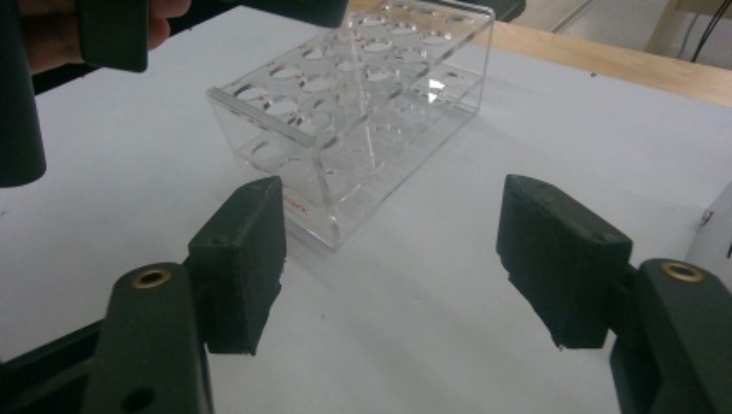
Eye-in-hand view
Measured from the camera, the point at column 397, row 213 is 8.7 inches away.
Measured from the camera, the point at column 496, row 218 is 8.4 inches away.
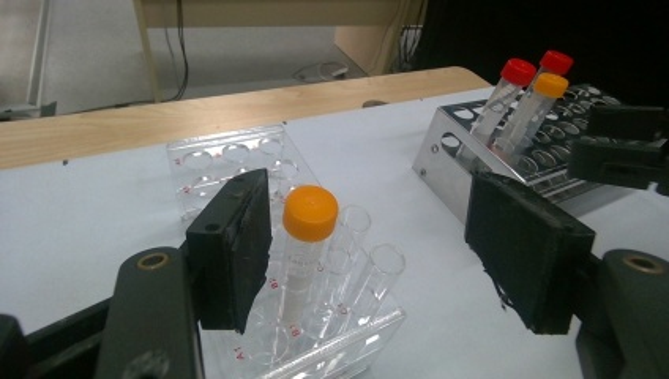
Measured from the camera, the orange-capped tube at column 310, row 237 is 5.1 inches away.
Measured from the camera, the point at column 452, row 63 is 54.0 inches away.
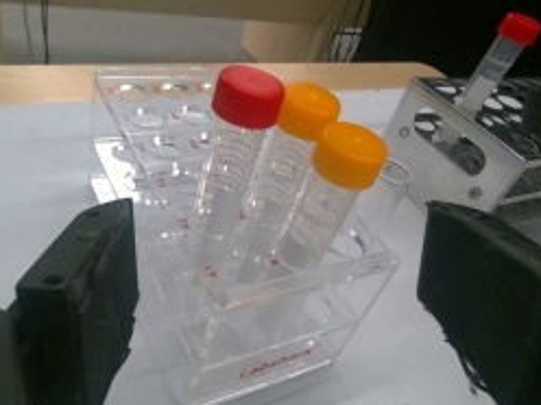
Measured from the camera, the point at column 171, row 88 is 9.7 inches away.
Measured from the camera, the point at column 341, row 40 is 76.5 inches away.
